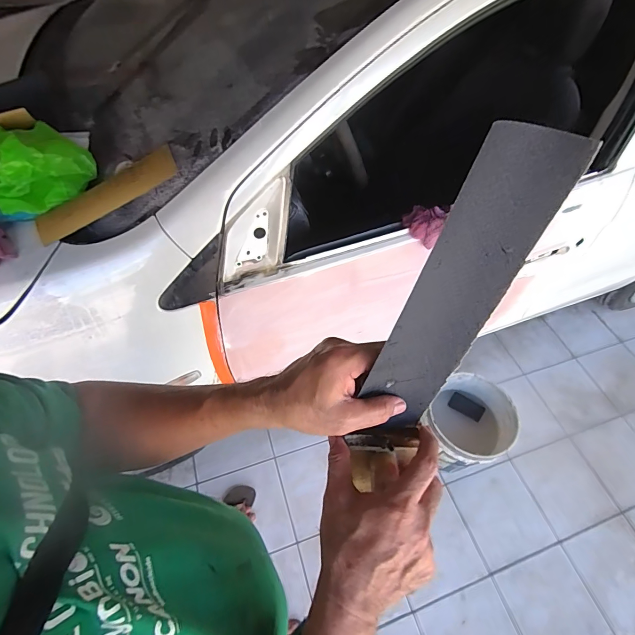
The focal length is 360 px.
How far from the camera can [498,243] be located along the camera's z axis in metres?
0.233

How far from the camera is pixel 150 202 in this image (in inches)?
26.30

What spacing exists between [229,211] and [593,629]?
1683mm

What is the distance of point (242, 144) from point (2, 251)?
46.7cm

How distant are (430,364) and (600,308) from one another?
88.13 inches

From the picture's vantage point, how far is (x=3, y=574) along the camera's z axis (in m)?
0.174

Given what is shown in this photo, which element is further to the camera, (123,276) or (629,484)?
(629,484)

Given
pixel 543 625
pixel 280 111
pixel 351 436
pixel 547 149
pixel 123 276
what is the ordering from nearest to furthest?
pixel 547 149
pixel 351 436
pixel 280 111
pixel 123 276
pixel 543 625

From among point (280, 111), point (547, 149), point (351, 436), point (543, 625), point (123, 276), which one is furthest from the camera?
point (543, 625)

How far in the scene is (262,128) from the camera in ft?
1.932

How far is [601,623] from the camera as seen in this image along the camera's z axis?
1177mm

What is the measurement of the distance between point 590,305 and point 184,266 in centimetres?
218.9

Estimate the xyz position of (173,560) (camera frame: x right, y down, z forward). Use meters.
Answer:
(-0.109, 0.184, 0.273)

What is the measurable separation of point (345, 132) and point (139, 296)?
60.7 cm

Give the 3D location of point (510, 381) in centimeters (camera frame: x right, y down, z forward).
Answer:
(89.5, 29.6, 167.6)

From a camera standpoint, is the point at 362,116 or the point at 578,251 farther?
the point at 362,116

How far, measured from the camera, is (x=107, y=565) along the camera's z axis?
230 mm

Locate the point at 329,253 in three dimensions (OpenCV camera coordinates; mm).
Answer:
(25, -138, 776)

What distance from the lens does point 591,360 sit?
71.37 inches

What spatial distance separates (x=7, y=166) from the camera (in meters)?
0.643

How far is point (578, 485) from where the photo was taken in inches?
56.76

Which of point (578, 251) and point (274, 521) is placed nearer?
point (578, 251)

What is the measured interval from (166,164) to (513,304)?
106.4 centimetres
